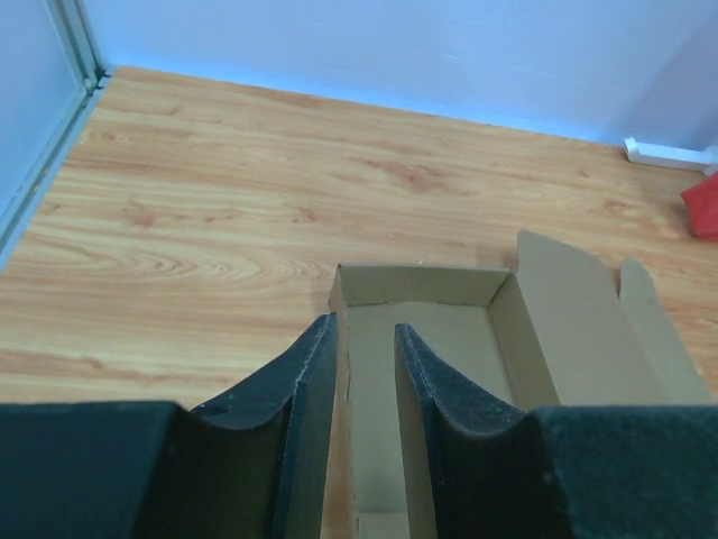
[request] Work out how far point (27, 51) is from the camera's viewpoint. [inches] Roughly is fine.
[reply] 20 in.
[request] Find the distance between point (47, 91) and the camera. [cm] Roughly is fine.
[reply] 55 cm.
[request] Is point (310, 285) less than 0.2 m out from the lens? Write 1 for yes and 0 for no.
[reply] 0
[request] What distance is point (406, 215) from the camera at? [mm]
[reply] 558 mm.
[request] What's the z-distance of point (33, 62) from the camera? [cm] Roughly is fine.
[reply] 52 cm.
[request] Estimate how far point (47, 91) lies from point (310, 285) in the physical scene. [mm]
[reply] 430 mm.
